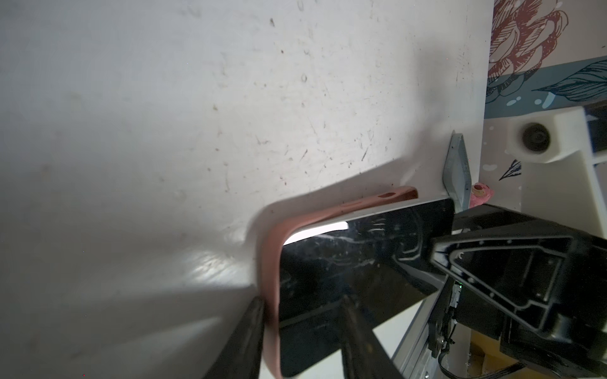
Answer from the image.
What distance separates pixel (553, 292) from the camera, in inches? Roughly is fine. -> 5in
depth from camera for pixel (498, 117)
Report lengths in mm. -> 503mm
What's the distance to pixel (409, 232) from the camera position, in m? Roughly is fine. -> 0.13m
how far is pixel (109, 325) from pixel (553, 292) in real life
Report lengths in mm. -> 223mm
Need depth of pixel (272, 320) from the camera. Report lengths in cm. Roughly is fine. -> 9cm
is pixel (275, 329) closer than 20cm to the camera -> yes
